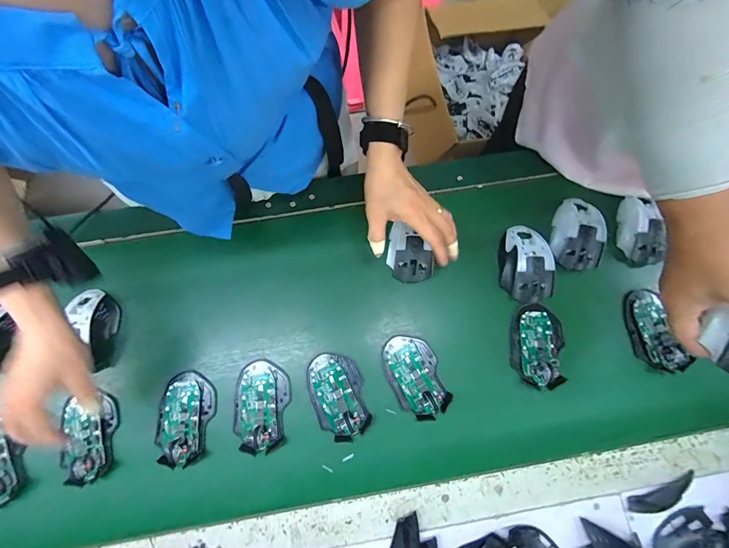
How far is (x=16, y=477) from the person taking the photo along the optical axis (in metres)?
0.435

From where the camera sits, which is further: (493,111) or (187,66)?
(493,111)

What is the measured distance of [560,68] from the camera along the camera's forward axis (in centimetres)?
45.0

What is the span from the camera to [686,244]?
29.8 centimetres

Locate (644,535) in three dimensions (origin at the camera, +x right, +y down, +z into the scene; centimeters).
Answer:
(35.5, 33.1, 43.0)

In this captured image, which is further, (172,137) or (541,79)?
(541,79)

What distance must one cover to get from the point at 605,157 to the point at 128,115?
56.5cm

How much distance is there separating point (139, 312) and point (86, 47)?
0.433 meters

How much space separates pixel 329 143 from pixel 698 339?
46.7cm

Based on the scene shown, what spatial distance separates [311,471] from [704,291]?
0.466 metres

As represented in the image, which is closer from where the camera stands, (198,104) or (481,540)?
(198,104)

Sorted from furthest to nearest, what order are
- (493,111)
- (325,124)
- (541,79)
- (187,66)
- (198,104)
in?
(493,111) → (541,79) → (325,124) → (198,104) → (187,66)

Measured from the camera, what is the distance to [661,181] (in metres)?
0.296

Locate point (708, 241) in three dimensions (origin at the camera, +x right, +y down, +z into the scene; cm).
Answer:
(28.3, -2.7, 27.9)

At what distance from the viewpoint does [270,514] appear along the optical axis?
43.3 cm

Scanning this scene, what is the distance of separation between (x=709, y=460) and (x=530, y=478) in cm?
24.1

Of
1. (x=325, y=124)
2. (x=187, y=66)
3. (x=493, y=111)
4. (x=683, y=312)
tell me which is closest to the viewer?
(x=187, y=66)

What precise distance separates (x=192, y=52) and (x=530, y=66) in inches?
21.39

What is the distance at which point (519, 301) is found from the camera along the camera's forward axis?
0.492 m

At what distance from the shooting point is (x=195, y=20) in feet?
0.591

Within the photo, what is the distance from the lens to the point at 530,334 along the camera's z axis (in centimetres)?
48.0

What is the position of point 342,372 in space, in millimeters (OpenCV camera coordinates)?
(-31, 135, 467)

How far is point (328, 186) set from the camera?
53.3cm
